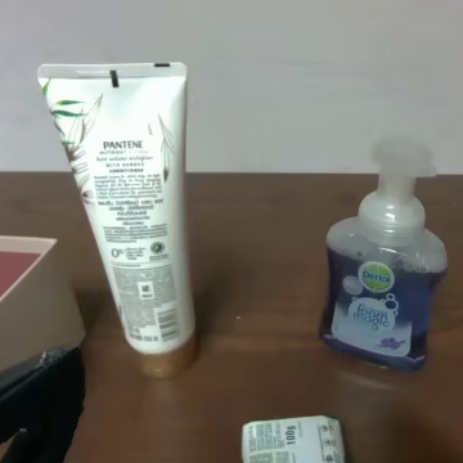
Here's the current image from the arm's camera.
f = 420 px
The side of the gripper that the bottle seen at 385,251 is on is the right.
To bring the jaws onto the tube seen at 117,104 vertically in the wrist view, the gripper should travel 4.0cm up.
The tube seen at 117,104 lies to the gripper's left.
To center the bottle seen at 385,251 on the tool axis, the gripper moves 6.7cm right and 5.4cm down.
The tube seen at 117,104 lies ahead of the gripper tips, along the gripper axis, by 15.4cm.
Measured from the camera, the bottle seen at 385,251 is 27.0cm away.
